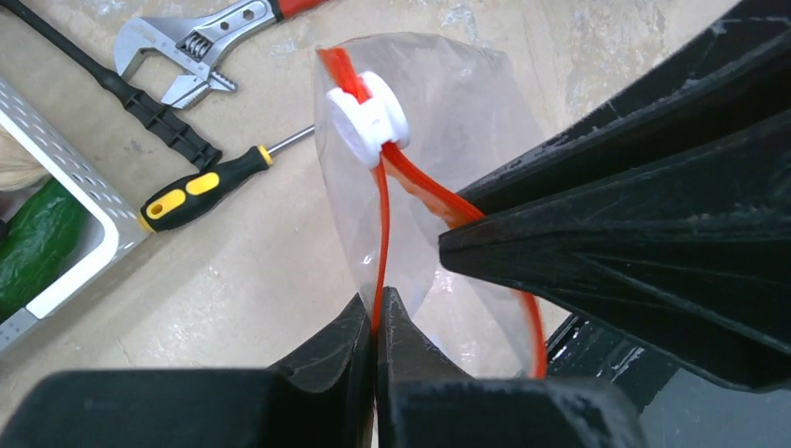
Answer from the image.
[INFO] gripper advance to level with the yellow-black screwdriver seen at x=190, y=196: 13.0 cm
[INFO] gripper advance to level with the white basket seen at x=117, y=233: 7.1 cm
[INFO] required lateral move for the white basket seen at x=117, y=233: Left
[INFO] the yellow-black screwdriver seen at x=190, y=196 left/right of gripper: Left
